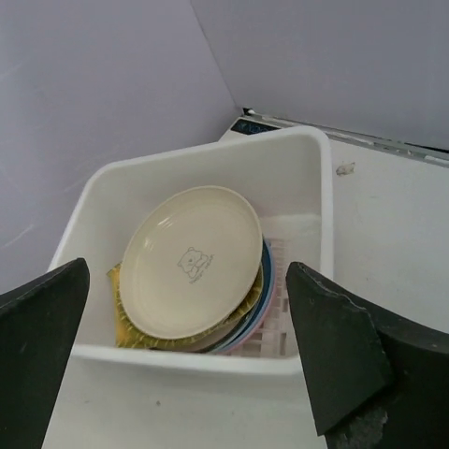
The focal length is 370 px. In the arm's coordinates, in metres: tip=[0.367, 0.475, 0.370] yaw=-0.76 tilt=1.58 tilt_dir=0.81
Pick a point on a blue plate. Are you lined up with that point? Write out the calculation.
Blue plate: at (267, 267)
Where the gripper would land, going straight down: (324, 430)
Offset right in the picture ≈ -0.023 m
Offset up in the picture ≈ 0.165 m
Picture right, in the arm's axes = (cos(yaw), sin(yaw)) = (cos(-0.76), sin(-0.76)) = (0.725, -0.689)
Picture up, in the arm's axes = (-sin(yaw), cos(yaw)) = (0.689, 0.725)
Move = offset right × picture right + offset up × picture up = -0.023 × (0.725, -0.689) + 0.165 × (0.689, 0.725) = (0.097, 0.135) m
Target = tip + move = (0.367, 0.475) + (0.097, 0.135) = (0.464, 0.610) m
Length of the move = √(0.097² + 0.135²) = 0.166 m
Lined up (within 0.02 m)? 0.166 ≥ 0.02, so no
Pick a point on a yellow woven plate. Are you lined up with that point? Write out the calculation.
Yellow woven plate: at (120, 323)
Where the gripper would land, going straight down: (324, 430)
Offset right in the picture ≈ -0.244 m
Offset up in the picture ≈ 0.142 m
Picture right, in the arm's axes = (cos(yaw), sin(yaw)) = (cos(-0.76), sin(-0.76)) = (0.725, -0.689)
Picture up, in the arm's axes = (-sin(yaw), cos(yaw)) = (0.689, 0.725)
Move = offset right × picture right + offset up × picture up = -0.244 × (0.725, -0.689) + 0.142 × (0.689, 0.725) = (-0.079, 0.271) m
Target = tip + move = (0.367, 0.475) + (-0.079, 0.271) = (0.288, 0.746) m
Length of the move = √((-0.079)² + 0.271²) = 0.282 m
Lined up (within 0.02 m)? 0.282 ≥ 0.02, so no
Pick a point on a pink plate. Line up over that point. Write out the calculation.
Pink plate: at (268, 308)
Where the gripper would land, going straight down: (324, 430)
Offset right in the picture ≈ -0.031 m
Offset up in the picture ≈ 0.120 m
Picture right, in the arm's axes = (cos(yaw), sin(yaw)) = (cos(-0.76), sin(-0.76)) = (0.725, -0.689)
Picture up, in the arm's axes = (-sin(yaw), cos(yaw)) = (0.689, 0.725)
Move = offset right × picture right + offset up × picture up = -0.031 × (0.725, -0.689) + 0.120 × (0.689, 0.725) = (0.060, 0.108) m
Target = tip + move = (0.367, 0.475) + (0.060, 0.108) = (0.427, 0.583) m
Length of the move = √(0.060² + 0.108²) = 0.124 m
Lined up already (within 0.02 m)? 0.124 ≥ 0.02, so no
